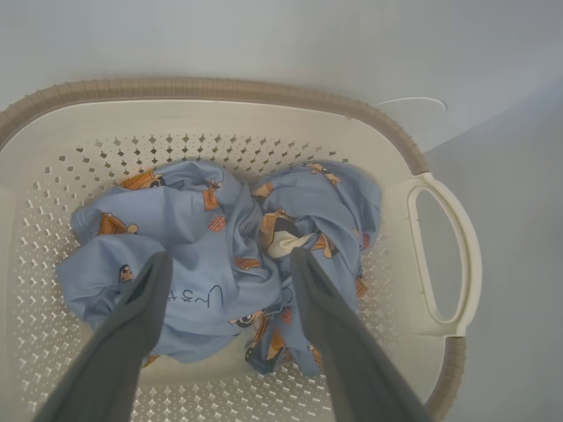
Prompt: What's the range from the camera to the clothes seen at (x=190, y=235)?
Options: 8.9 cm | 22.4 cm | 14.1 cm
Response: 22.4 cm

Prompt: How far does the camera sit from the spot at pixel (x=38, y=247)?
Options: 18.7 cm | 8.7 cm
Response: 18.7 cm

Prompt: Along the viewing direction, how far away is the basket seen at (x=190, y=89)?
Options: 12.4 cm | 27.3 cm | 40.4 cm | 18.4 cm
Response: 18.4 cm

Prompt: Does the spot at pixel (x=258, y=287) lie farther from the camera than the spot at pixel (x=549, y=253)?
Options: No | Yes
Response: No

Prompt: What's the camera depth reading for the spot at pixel (x=86, y=79)?
Options: 16.5 cm | 28.2 cm | 48.2 cm
Response: 16.5 cm

Prompt: Can you tell how far the spot at pixel (x=241, y=376) is from the camera?
Options: 15.6 cm | 45.7 cm | 26.7 cm
Response: 26.7 cm

